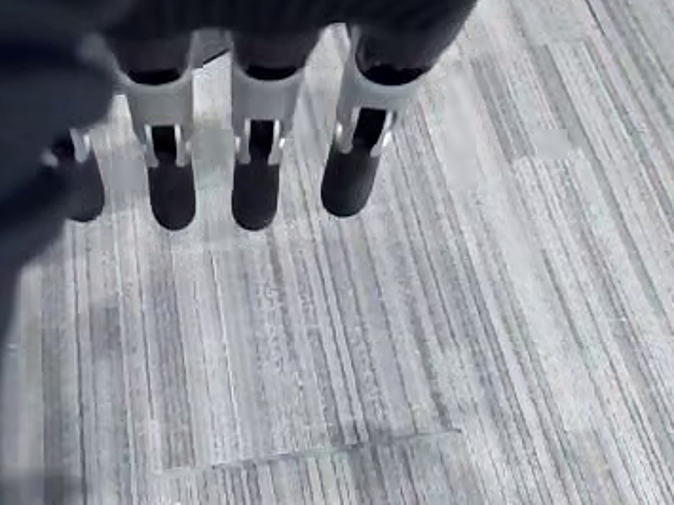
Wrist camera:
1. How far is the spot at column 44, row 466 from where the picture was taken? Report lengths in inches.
19.9 inches
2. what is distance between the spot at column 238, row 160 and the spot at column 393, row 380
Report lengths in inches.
16.6 inches
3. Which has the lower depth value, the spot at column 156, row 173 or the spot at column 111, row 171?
the spot at column 156, row 173
